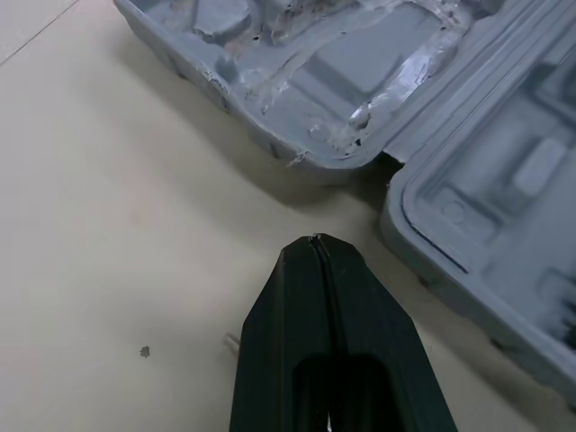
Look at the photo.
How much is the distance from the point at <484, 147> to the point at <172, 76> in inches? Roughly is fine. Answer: 5 inches
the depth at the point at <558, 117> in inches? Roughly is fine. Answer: 4 inches
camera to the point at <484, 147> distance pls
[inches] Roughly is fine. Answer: 5 inches
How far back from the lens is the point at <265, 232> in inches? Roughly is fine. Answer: 4 inches
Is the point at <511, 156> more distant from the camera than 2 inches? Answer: Yes
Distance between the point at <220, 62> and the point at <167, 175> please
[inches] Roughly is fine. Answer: 2 inches
